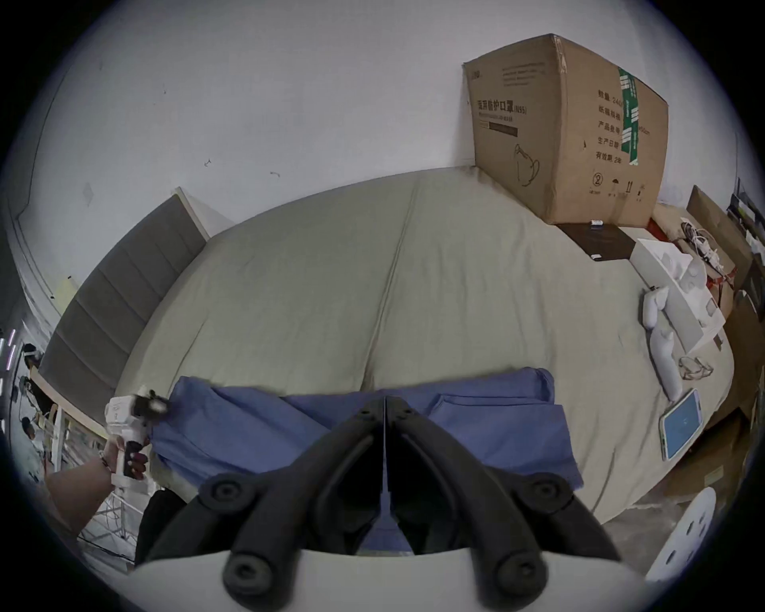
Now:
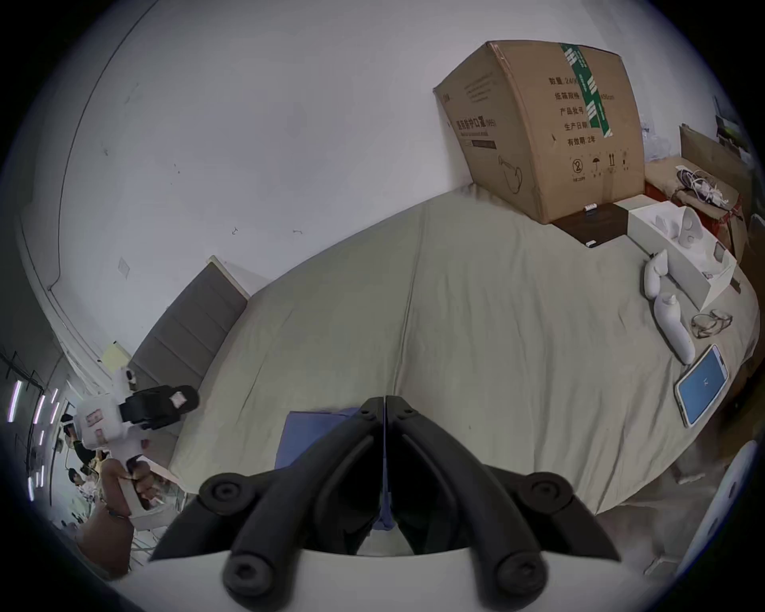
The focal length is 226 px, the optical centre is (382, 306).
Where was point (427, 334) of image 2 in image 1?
[412, 310]
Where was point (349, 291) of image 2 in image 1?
[321, 245]
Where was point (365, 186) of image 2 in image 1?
[362, 140]
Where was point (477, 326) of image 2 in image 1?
[473, 312]
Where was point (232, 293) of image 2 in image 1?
[192, 232]
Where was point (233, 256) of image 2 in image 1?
[200, 191]
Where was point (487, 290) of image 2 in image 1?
[486, 274]
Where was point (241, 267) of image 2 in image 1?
[206, 204]
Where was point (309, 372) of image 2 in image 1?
[261, 332]
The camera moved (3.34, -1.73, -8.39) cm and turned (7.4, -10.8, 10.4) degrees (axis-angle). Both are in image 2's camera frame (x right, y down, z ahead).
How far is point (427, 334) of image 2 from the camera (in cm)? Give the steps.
Match in image 1: (412, 310)
Lens distortion: small
Corrected for the turn = (412, 310) rotated by (-7.4, 10.8, -10.4) degrees = (460, 330)
Parallax in x = 460 - 427 = 33 px
Pixels from centre = 460 - 382 = 78 px
Depth = (focal length · move right - pixels from centre · move ahead) / parallax = (226 · 3.34 - 78 · (-8.39)) / 33 = (754.84 - (-654.42)) / 33 = 1409.26 / 33 = 42.7 cm
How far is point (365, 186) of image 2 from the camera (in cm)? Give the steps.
Match in image 1: (362, 140)
Lens distortion: too large to triangulate
Estimated depth ≈ 98.2 cm
